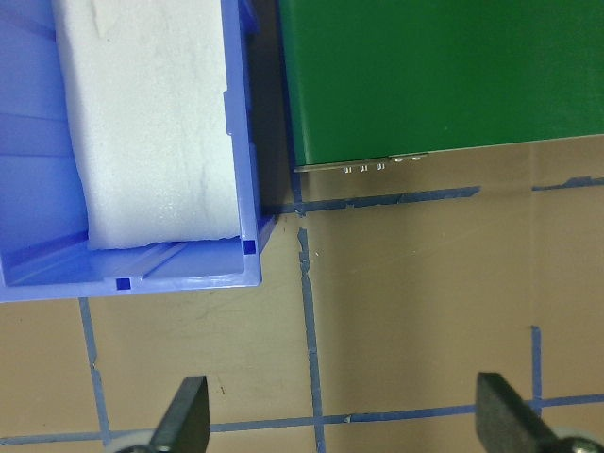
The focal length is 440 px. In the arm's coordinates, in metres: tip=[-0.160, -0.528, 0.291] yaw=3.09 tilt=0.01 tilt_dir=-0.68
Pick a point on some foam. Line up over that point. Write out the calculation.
Foam: at (143, 60)
Spot straight below the gripper: (321, 253)
Error right in the image: about -0.158 m
Error up in the image: about 0.187 m
Image right, in the arm's axes = (cos(yaw), sin(yaw)) = (cos(3.09), sin(3.09)) = (-0.999, 0.052)
Image up, in the arm's axes = (-sin(yaw), cos(yaw)) = (-0.052, -0.999)
Move = error right * image right + error up * image up = -0.158 * (-0.999, 0.052) + 0.187 * (-0.052, -0.999) = (0.148, -0.195) m
Target = tip + move = (-0.160, -0.528) + (0.148, -0.195) = (-0.012, -0.723) m
Length of the move = sqrt(0.148^2 + (-0.195)^2) = 0.245 m
Lined up before moving (within 0.02 m)? 0.245 >= 0.02, so no
